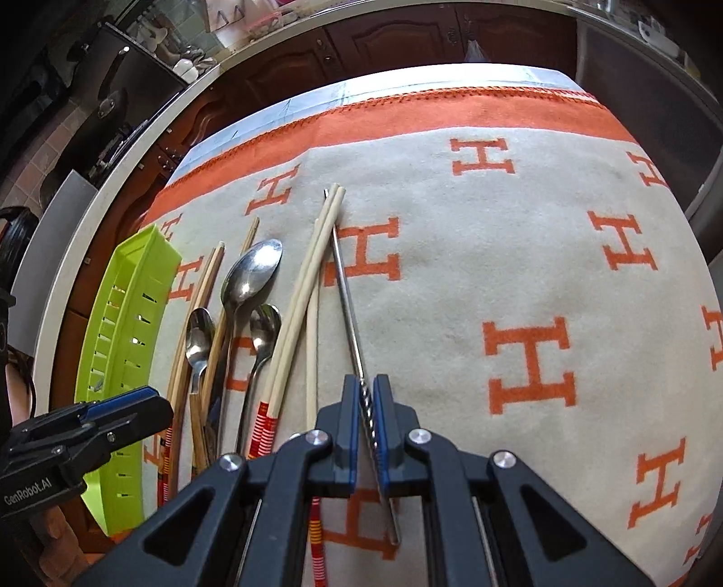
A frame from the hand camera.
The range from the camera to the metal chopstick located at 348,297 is fifteen centimetres.
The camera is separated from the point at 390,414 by nine centimetres.
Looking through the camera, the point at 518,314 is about twelve centimetres away.
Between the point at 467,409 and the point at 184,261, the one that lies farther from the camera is the point at 184,261.
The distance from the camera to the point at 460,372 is twelve centimetres.
